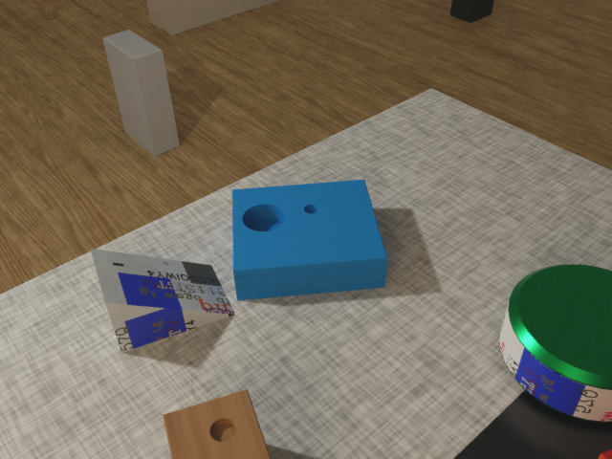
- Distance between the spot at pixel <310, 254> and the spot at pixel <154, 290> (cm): 9.3
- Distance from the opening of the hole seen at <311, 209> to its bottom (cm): 0.4
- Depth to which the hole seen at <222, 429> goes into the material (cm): 0.4
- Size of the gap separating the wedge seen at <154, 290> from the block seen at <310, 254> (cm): 0.5
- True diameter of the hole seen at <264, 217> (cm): 2.8
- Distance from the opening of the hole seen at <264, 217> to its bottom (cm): 1.3
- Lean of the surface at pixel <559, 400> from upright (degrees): 0
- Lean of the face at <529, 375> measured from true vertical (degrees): 0
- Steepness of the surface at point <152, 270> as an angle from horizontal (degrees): 31
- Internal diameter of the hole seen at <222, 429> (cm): 1.1
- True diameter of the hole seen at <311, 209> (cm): 1.0
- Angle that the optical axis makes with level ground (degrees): 40
